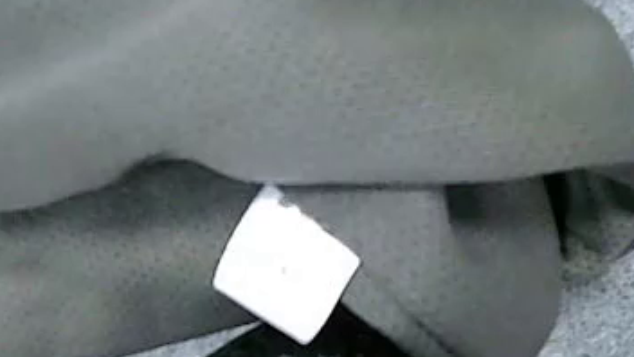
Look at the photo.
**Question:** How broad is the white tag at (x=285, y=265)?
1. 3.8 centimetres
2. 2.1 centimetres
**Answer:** 2

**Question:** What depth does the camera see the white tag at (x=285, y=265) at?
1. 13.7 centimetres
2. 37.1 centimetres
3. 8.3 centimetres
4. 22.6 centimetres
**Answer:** 1

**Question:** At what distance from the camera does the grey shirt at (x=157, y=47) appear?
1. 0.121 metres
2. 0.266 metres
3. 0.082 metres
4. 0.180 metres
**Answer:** 1

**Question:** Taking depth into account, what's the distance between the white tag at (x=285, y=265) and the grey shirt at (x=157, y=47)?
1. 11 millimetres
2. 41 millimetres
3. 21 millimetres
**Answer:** 2

